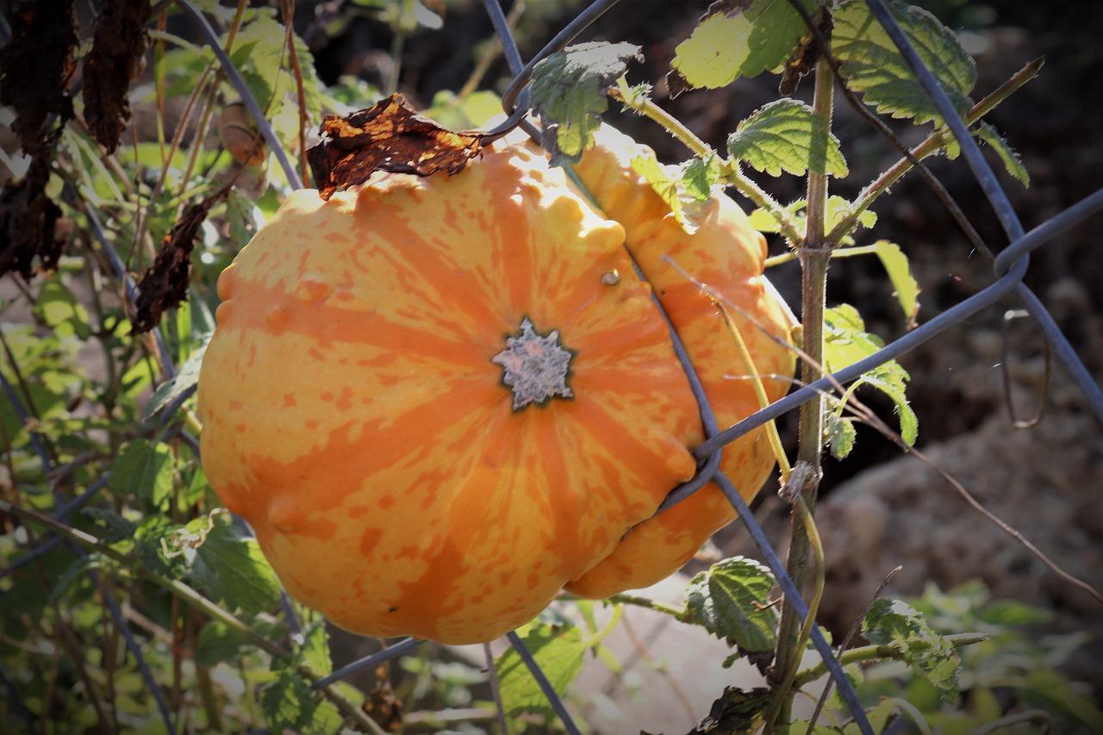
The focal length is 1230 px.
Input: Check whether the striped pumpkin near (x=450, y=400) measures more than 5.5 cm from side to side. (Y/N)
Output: Y.
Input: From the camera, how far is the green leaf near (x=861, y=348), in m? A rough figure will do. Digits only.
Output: 0.31
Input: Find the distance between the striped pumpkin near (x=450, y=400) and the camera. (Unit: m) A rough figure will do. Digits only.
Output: 0.28
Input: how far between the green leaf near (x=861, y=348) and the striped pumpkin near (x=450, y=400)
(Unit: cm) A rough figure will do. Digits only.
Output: 11
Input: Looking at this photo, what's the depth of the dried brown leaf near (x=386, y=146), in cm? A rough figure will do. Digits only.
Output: 29
